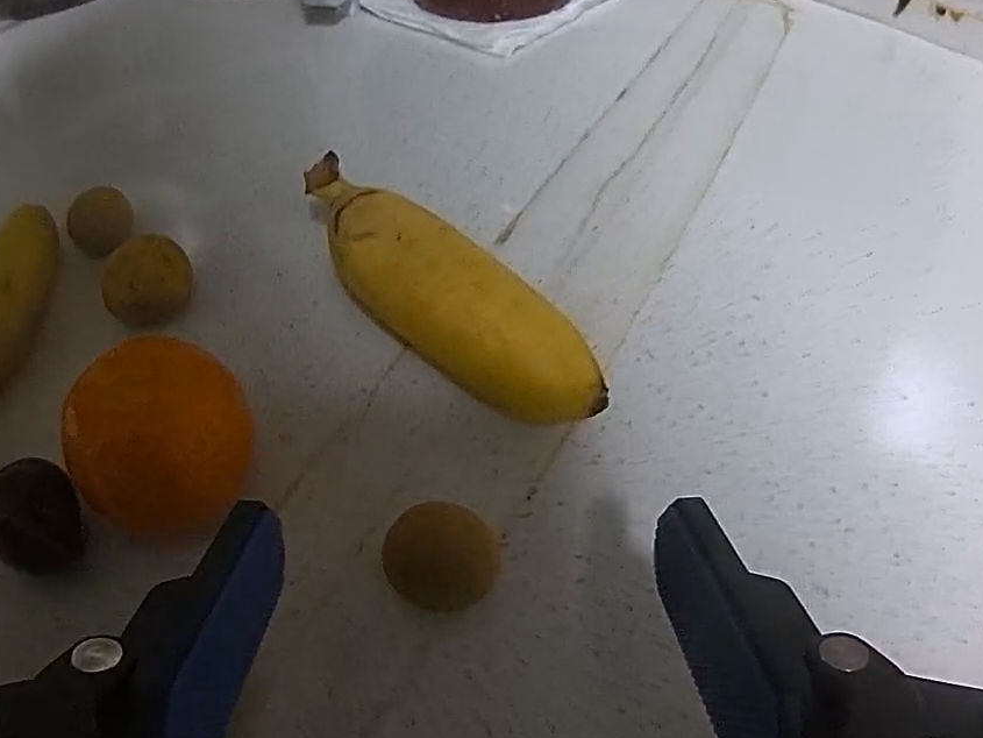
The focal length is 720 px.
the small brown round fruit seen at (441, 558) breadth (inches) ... 0.9
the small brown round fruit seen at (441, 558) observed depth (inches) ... 5.4
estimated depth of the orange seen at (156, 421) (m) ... 0.142
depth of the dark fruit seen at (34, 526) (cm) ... 14.0
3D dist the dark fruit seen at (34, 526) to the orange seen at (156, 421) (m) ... 0.043
